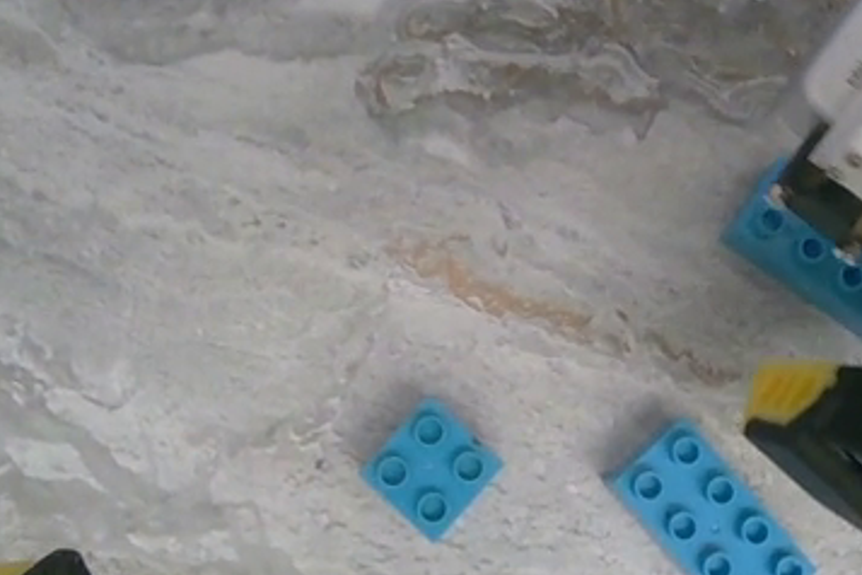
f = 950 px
If a visual-servo error is the square brick at (x=433, y=469)'s pixel position minus the long brick at (x=711, y=527)'s, does the x part of that error point right or left?

left

Turning the image 90 degrees clockwise, in which half would the long brick at (x=711, y=527) land, bottom or top?

bottom

